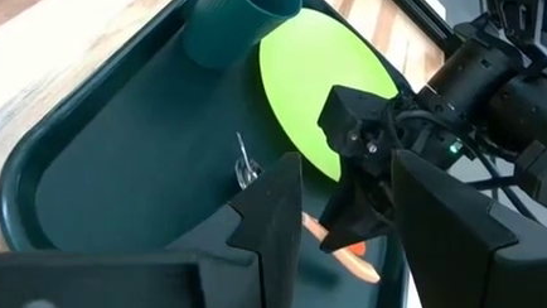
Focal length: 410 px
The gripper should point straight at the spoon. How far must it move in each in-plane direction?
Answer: Adjust 3.6 cm to the right and 21.9 cm down.
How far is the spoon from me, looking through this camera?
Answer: Approximately 37.6 cm.
